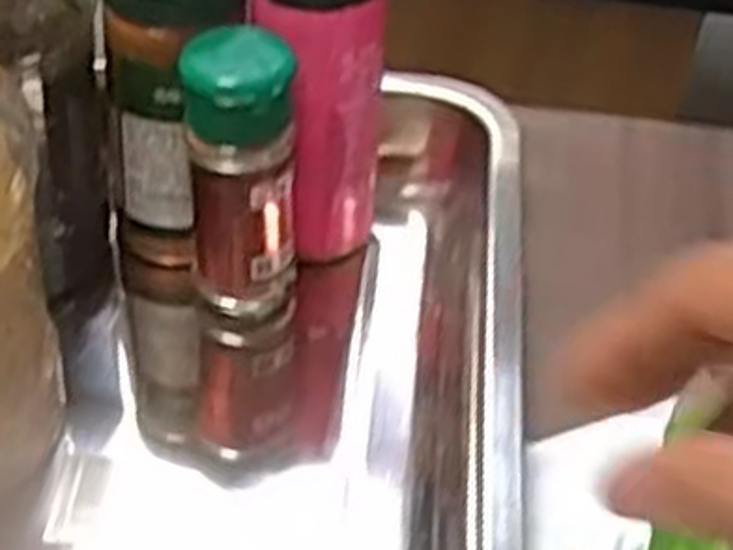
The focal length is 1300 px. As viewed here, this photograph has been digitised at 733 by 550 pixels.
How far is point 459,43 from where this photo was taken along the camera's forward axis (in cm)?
139.6

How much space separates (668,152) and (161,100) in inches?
9.99

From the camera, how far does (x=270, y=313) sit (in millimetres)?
523

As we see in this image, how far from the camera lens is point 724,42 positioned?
1.347 meters

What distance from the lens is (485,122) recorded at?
0.535 m

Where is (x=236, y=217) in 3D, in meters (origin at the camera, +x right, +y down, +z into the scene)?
(-0.049, -0.021, 0.479)

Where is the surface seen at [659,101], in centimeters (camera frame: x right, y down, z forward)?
(30.0, -17.7, 138.8)

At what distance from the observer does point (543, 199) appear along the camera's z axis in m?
0.582

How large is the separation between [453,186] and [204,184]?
0.383 feet

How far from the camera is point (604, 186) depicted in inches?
23.36

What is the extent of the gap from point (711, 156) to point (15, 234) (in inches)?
13.75

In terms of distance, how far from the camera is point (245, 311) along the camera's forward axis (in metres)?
0.519

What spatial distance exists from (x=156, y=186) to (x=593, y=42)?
962 millimetres

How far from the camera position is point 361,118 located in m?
0.493

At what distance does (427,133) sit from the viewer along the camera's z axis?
0.551 meters

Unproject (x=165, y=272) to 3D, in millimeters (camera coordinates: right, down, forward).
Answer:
(-85, -1, 541)
